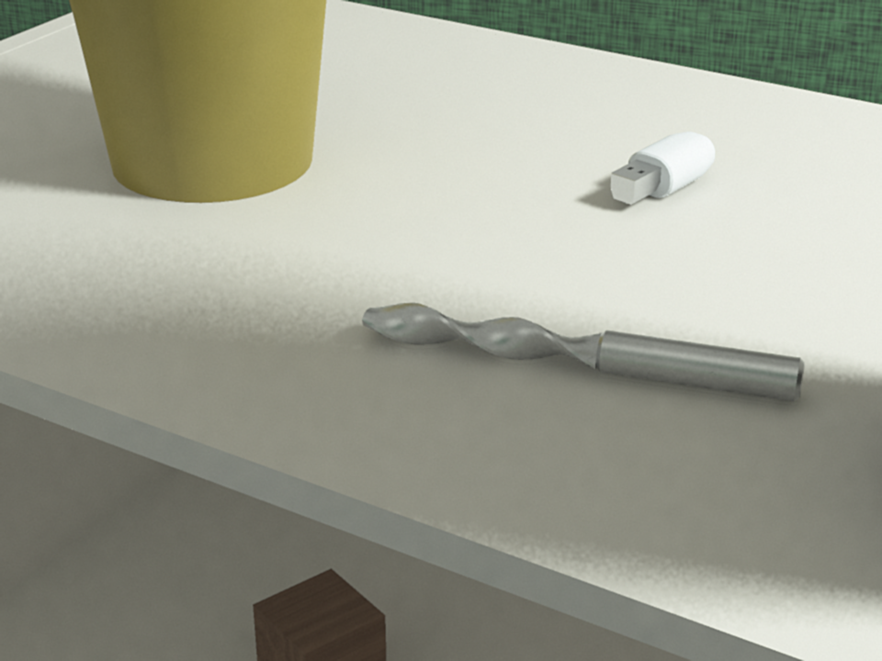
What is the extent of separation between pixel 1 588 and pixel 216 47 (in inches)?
11.07

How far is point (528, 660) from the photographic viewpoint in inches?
22.56

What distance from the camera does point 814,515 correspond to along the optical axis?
0.309 meters

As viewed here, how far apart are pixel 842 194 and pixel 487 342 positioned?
13.3cm

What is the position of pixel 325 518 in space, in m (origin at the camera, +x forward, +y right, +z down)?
(0.321, -0.023, 0.037)

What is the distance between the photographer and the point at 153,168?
0.429 metres

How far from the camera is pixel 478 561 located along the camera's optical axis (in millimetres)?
304

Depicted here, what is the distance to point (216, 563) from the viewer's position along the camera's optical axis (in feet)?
2.042

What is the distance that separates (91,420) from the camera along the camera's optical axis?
1.140 ft

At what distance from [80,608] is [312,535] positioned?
9.4 centimetres

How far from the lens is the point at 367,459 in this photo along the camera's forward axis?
1.069ft

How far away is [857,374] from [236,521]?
34.5 centimetres

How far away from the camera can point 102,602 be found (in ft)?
1.974

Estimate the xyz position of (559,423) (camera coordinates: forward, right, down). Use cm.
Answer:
(33.7, 2.5, 2.0)

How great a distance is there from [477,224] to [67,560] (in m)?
0.280

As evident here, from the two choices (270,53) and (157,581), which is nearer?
(270,53)

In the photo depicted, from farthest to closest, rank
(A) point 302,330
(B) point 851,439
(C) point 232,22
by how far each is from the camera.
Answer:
1. (C) point 232,22
2. (A) point 302,330
3. (B) point 851,439

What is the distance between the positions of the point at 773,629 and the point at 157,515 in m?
0.408

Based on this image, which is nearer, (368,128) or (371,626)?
(368,128)

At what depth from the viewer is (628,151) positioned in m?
0.462

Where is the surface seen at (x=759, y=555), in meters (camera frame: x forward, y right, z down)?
(0.298, 0.059, 0.042)

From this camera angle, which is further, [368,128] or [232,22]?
[368,128]

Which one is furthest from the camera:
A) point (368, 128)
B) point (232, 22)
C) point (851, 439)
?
point (368, 128)
